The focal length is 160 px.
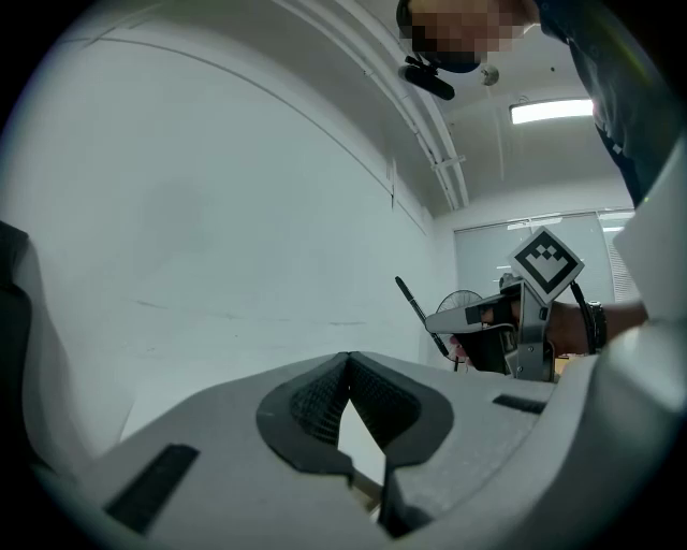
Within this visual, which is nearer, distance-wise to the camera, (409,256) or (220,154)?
(220,154)

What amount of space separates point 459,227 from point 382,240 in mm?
1895

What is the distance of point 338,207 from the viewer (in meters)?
0.91

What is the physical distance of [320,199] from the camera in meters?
0.81

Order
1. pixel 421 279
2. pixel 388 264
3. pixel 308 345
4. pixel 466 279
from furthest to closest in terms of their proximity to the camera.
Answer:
pixel 466 279 > pixel 421 279 > pixel 388 264 > pixel 308 345

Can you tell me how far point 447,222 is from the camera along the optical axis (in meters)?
2.38

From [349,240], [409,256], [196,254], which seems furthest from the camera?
[409,256]

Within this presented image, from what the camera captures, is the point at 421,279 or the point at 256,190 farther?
the point at 421,279

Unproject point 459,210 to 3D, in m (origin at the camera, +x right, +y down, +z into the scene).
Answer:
(1.917, -1.068, 2.265)

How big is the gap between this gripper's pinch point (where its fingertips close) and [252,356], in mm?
593

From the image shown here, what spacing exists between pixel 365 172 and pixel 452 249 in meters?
1.90

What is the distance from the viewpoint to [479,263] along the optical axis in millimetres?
1922

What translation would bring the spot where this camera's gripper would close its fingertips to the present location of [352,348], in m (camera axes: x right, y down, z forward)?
(0.035, 0.382, 0.777)

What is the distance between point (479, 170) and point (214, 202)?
143.44 inches

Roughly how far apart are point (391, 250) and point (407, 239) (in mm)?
424

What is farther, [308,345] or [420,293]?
[420,293]

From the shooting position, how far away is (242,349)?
1.611ft

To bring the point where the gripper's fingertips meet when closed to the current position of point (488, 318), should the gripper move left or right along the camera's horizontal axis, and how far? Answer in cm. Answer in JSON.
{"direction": "right", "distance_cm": 15.7}

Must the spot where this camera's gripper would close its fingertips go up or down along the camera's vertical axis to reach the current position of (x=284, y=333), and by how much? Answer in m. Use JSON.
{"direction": "down", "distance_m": 0.193}

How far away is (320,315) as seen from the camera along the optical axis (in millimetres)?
753

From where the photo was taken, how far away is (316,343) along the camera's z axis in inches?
28.36

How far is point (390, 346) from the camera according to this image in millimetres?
1187

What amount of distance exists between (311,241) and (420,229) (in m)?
1.69

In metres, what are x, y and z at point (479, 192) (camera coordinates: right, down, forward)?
(2.225, -1.347, 2.056)

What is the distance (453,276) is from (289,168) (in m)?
2.43

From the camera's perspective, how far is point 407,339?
141.3 centimetres

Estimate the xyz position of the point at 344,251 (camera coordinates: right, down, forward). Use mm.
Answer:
(-7, -124, 909)
